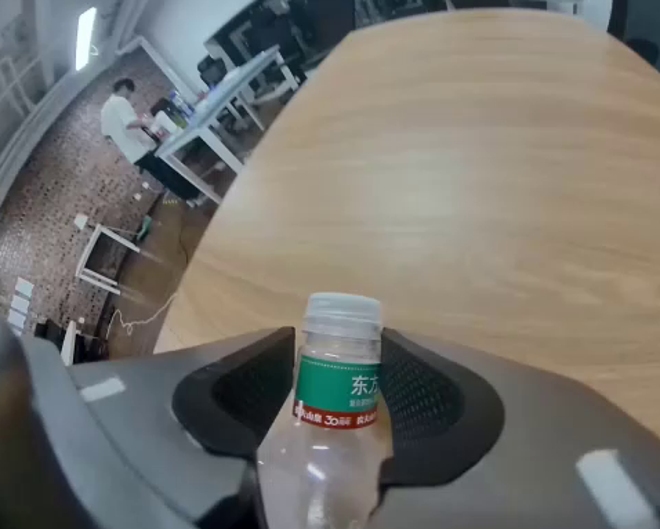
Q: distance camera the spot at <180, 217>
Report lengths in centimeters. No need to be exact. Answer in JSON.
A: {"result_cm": 221}
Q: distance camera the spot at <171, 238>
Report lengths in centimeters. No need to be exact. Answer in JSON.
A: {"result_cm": 212}
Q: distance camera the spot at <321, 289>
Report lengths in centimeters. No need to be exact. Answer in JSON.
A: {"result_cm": 15}
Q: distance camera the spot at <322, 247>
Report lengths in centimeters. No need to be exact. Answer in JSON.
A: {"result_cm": 17}
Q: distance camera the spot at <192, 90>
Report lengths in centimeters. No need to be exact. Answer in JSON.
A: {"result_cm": 230}
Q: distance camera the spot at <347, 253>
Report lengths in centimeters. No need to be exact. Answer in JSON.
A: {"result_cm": 16}
